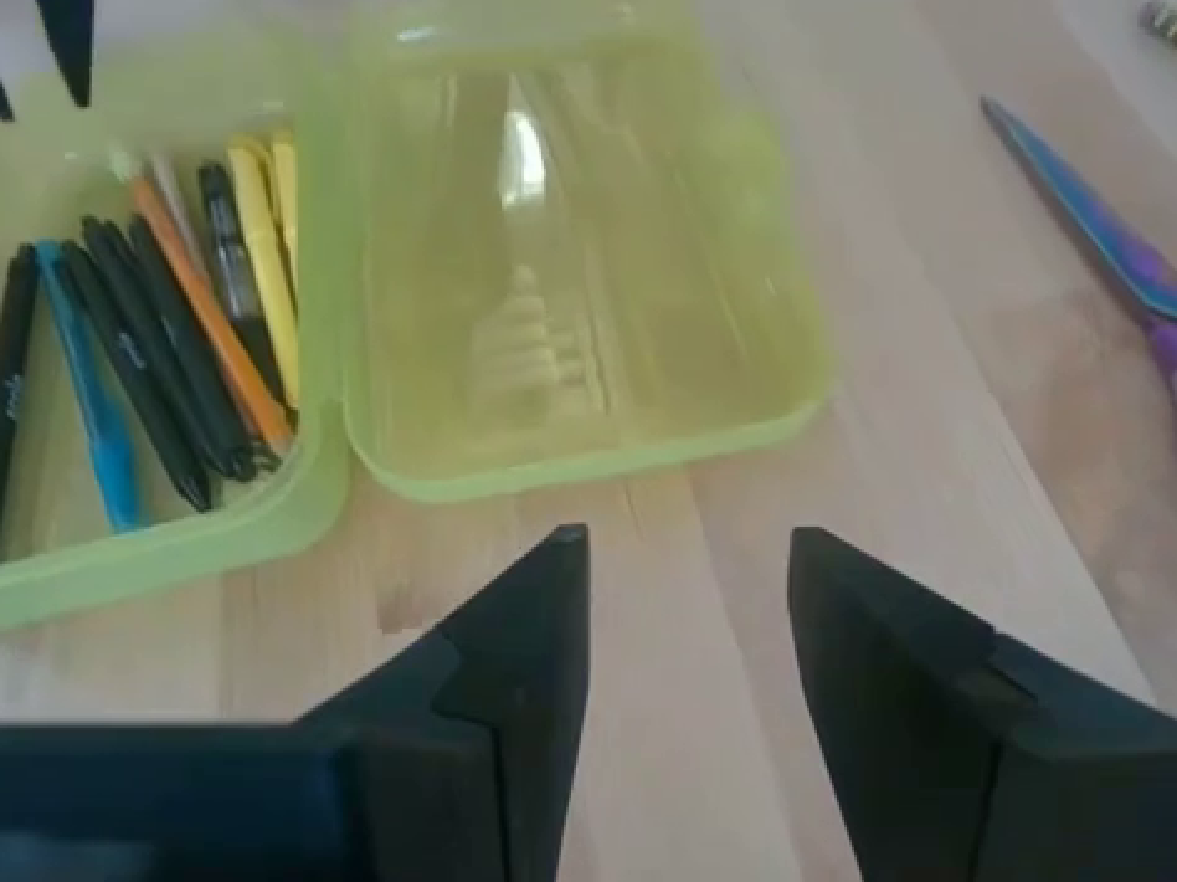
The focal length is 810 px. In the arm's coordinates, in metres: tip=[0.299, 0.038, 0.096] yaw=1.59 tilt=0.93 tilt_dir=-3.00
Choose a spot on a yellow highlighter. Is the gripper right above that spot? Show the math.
Yellow highlighter: at (249, 155)
Spot straight below the gripper: (727, 738)
Gap right in the picture ≈ -0.169 m
Gap up in the picture ≈ 0.214 m
Picture right, in the arm's axes = (cos(yaw), sin(yaw)) = (cos(1.59), sin(1.59)) = (-0.019, 1.000)
Picture up, in the arm's axes = (-sin(yaw), cos(yaw)) = (-1.000, -0.019)
Move = gap right × picture right + gap up × picture up = -0.169 × (-0.019, 1.000) + 0.214 × (-1.000, -0.019) = (-0.211, -0.173) m
Goal = tip + move = (0.299, 0.038) + (-0.211, -0.173) = (0.088, -0.135) m
Length of the move = √((-0.211)² + (-0.173)²) = 0.273 m
Lined up (within 0.02 m)? 0.273 ≥ 0.02, so no
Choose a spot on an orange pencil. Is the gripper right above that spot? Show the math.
Orange pencil: at (242, 373)
Spot straight below the gripper: (727, 738)
Gap right in the picture ≈ -0.146 m
Gap up in the picture ≈ 0.111 m
Picture right, in the arm's axes = (cos(yaw), sin(yaw)) = (cos(1.59), sin(1.59)) = (-0.019, 1.000)
Picture up, in the arm's axes = (-sin(yaw), cos(yaw)) = (-1.000, -0.019)
Move = gap right × picture right + gap up × picture up = -0.146 × (-0.019, 1.000) + 0.111 × (-1.000, -0.019) = (-0.108, -0.148) m
Goal = tip + move = (0.299, 0.038) + (-0.108, -0.148) = (0.191, -0.110) m
Length of the move = √((-0.108)² + (-0.148)²) = 0.183 m
Lined up (within 0.02 m)? 0.183 ≥ 0.02, so no
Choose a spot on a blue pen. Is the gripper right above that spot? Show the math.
Blue pen: at (100, 413)
Spot straight below the gripper: (727, 738)
Gap right in the picture ≈ -0.193 m
Gap up in the picture ≈ 0.100 m
Picture right, in the arm's axes = (cos(yaw), sin(yaw)) = (cos(1.59), sin(1.59)) = (-0.019, 1.000)
Picture up, in the arm's axes = (-sin(yaw), cos(yaw)) = (-1.000, -0.019)
Move = gap right × picture right + gap up × picture up = -0.193 × (-0.019, 1.000) + 0.100 × (-1.000, -0.019) = (-0.096, -0.195) m
Goal = tip + move = (0.299, 0.038) + (-0.096, -0.195) = (0.203, -0.157) m
Length of the move = √((-0.096)² + (-0.195)²) = 0.217 m
Lined up (within 0.02 m)? 0.217 ≥ 0.02, so no
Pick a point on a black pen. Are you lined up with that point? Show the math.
Black pen: at (16, 314)
Spot straight below the gripper: (727, 738)
Gap right in the picture ≈ -0.241 m
Gap up in the picture ≈ 0.144 m
Picture right, in the arm's axes = (cos(yaw), sin(yaw)) = (cos(1.59), sin(1.59)) = (-0.019, 1.000)
Picture up, in the arm's axes = (-sin(yaw), cos(yaw)) = (-1.000, -0.019)
Move = gap right × picture right + gap up × picture up = -0.241 × (-0.019, 1.000) + 0.144 × (-1.000, -0.019) = (-0.139, -0.244) m
Goal = tip + move = (0.299, 0.038) + (-0.139, -0.244) = (0.160, -0.206) m
Length of the move = √((-0.139)² + (-0.244)²) = 0.281 m
Lined up (within 0.02 m)? 0.281 ≥ 0.02, so no
